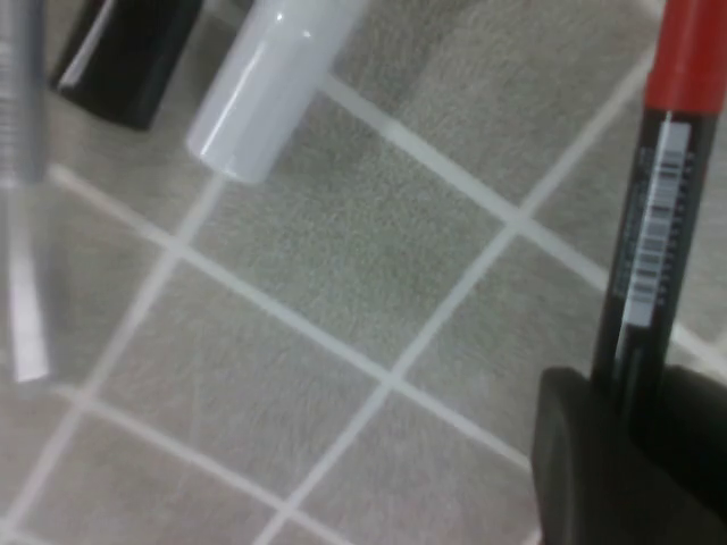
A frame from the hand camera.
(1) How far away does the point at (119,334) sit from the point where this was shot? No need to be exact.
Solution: 5 inches.
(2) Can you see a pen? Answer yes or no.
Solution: Yes.
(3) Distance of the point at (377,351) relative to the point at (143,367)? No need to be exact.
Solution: 2 inches.
